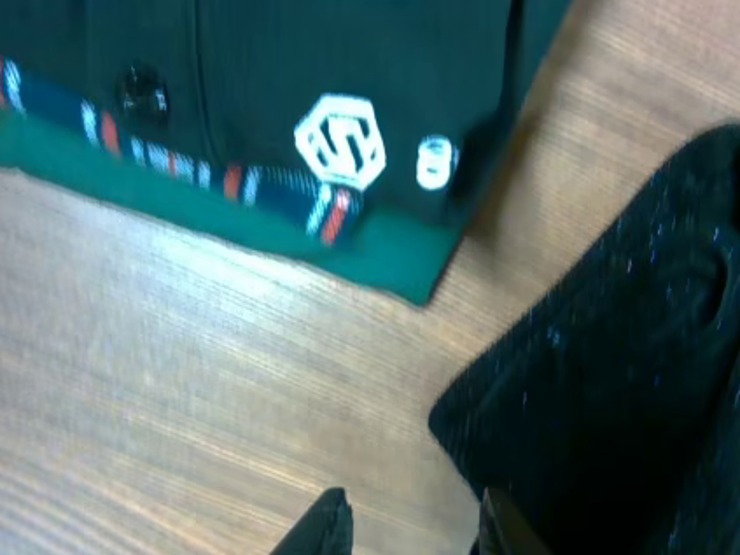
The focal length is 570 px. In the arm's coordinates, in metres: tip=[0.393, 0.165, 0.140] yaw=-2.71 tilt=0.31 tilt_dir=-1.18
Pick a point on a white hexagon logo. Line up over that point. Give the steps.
White hexagon logo: pixel (340, 142)
Where the gripper would land: (413, 342)
Gap right in the image ~ -0.019 m
Gap up in the image ~ 0.068 m
Image right, in the arm's axes = (cos(yaw), sin(yaw)) = (cos(-2.71), sin(-2.71)) = (-0.908, -0.418)
Image up, in the arm's axes = (-sin(yaw), cos(yaw)) = (0.418, -0.908)
Move = gap right * image right + gap up * image up = -0.019 * (-0.908, -0.418) + 0.068 * (0.418, -0.908) = (0.046, -0.054) m
New position = tip + move = (0.393, 0.165) + (0.046, -0.054) = (0.439, 0.111) m
Distance to move = sqrt(0.046**2 + (-0.054)**2) = 0.071 m
Lined up before moving (within 0.02 m)? 0.071 >= 0.02, so no
